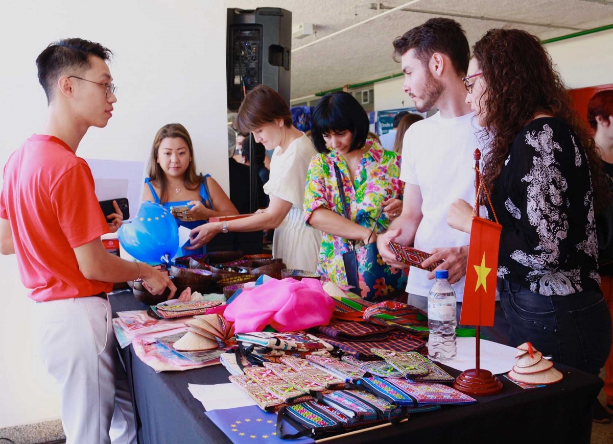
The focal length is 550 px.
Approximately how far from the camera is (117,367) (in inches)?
73.1

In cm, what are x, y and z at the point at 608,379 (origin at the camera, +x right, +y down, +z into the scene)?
(161, 84, 292)

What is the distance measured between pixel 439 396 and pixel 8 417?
2.48 metres

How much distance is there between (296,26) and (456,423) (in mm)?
8506

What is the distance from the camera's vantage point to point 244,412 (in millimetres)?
988

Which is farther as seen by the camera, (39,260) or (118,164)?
(118,164)

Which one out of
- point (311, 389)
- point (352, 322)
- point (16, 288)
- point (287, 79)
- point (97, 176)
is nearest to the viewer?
point (311, 389)

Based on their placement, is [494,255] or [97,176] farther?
[97,176]

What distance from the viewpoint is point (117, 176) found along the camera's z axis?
2.19m

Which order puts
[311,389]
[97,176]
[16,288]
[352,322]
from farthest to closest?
[16,288]
[97,176]
[352,322]
[311,389]

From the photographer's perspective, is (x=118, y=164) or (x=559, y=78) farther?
(x=118, y=164)

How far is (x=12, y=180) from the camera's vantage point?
157 centimetres

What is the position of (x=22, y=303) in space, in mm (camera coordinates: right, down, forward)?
(-1396, 403, 2693)

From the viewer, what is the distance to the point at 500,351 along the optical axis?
131cm

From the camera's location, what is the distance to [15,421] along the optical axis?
106 inches

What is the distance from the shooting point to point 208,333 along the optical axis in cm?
138

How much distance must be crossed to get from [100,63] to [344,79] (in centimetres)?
1309

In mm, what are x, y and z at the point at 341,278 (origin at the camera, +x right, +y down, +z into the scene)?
(143, 231, 2236)

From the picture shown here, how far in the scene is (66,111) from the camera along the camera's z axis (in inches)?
64.1

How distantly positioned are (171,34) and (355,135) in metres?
1.39

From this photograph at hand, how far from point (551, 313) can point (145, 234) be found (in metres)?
1.56

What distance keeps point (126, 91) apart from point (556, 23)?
8050 millimetres

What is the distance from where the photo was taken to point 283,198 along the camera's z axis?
2.56 metres
